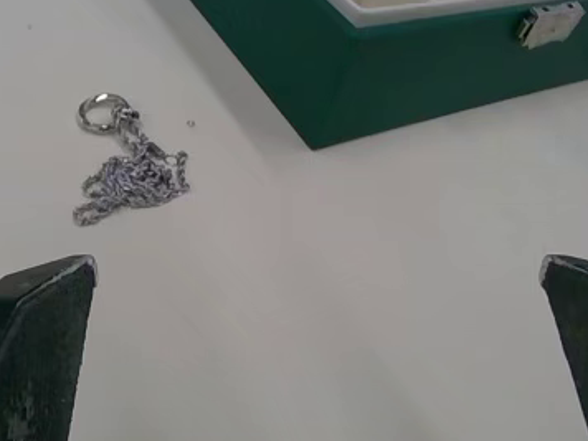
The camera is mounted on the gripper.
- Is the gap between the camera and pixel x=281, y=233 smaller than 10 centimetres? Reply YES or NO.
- NO
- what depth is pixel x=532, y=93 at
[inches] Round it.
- 14 inches from the camera.
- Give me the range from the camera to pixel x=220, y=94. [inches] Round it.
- About 11 inches from the camera.
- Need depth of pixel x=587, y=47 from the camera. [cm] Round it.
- Roughly 33 centimetres.
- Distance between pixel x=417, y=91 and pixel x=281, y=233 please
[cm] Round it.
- Estimated: 9 centimetres.
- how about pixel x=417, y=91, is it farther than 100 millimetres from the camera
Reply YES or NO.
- YES
